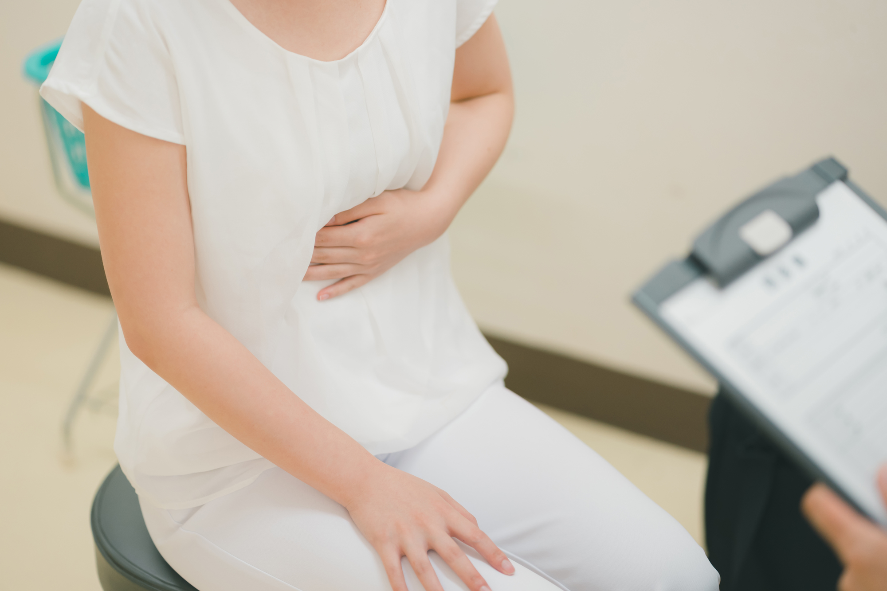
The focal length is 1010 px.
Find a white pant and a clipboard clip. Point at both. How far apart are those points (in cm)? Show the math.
White pant: at (483, 478), depth ≈ 99.9 cm
Clipboard clip: at (763, 222), depth ≈ 74.5 cm
Offset across the image ≈ 30.6 cm
Depth offset = 99.9 − 74.5 = 25.4 cm
Total distance = √(offset across the image² + depth offset²) = √(30.6² + 25.4²) = 39.8 cm
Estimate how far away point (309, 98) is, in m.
0.89
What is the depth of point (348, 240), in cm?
95.7
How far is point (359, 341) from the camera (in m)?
1.00
